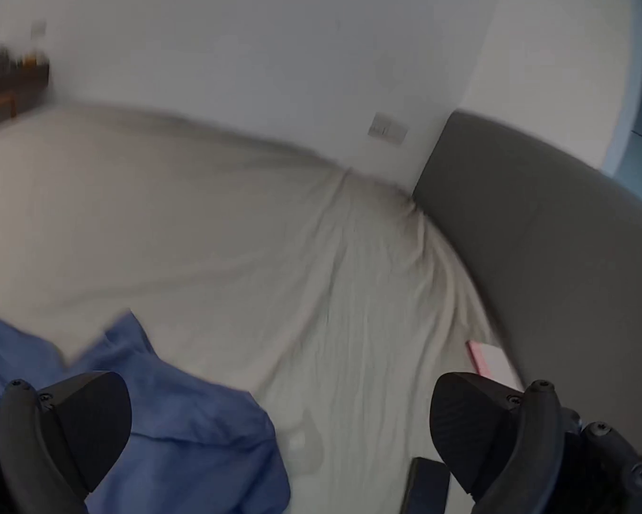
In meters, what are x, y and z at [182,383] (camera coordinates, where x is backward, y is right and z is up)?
(-0.267, -0.159, -0.153)

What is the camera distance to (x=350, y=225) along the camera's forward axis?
2.471 feet

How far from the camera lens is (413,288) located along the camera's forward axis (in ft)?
2.070

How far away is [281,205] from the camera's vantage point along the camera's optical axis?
69.3cm

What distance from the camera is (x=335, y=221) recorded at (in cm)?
73.7

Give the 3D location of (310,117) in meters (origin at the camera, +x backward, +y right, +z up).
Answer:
(-1.128, -0.034, 0.637)

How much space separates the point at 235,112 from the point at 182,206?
31.63 inches

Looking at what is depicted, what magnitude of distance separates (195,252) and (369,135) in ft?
3.414

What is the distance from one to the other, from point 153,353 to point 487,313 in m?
0.780

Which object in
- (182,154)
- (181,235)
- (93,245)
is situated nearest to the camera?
(93,245)

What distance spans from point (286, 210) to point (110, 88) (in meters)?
1.273

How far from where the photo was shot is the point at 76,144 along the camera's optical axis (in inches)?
21.69

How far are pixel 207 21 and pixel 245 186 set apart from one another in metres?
0.899

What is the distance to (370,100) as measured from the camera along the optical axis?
108.6cm

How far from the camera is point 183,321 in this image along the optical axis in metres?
0.332

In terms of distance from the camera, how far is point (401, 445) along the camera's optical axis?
1.035 feet

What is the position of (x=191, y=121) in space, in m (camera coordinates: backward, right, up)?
(-1.023, -0.574, 0.621)

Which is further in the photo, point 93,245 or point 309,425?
point 93,245

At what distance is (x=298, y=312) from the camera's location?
1.427ft

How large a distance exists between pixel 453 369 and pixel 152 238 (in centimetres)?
62.5

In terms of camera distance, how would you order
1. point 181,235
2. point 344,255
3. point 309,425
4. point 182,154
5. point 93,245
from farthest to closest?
1. point 182,154
2. point 344,255
3. point 181,235
4. point 93,245
5. point 309,425

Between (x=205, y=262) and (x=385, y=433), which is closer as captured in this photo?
(x=385, y=433)

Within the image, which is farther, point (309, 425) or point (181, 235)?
point (181, 235)
